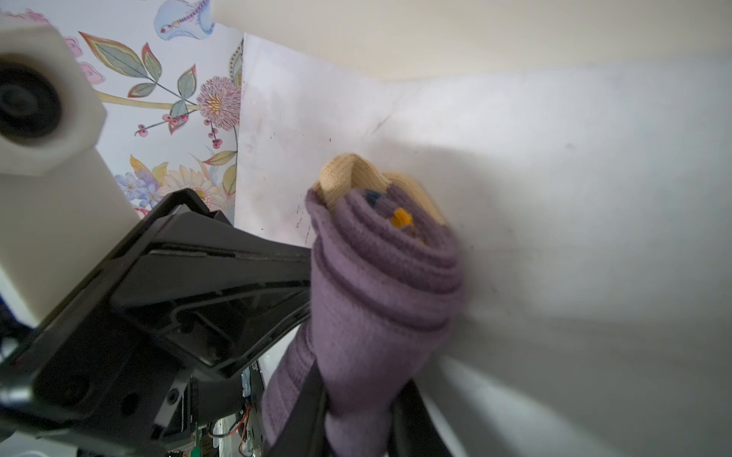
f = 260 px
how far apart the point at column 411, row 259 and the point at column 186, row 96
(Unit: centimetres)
I get 58.2 cm.
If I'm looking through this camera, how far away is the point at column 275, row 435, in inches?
Roughly 3.5 in from the viewpoint.
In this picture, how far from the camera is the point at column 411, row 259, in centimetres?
Maybe 6.7 cm.
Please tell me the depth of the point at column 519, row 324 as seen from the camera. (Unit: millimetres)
The depth is 68 mm.
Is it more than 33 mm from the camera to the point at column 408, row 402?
Yes
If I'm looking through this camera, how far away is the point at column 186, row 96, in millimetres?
The depth is 485 mm.
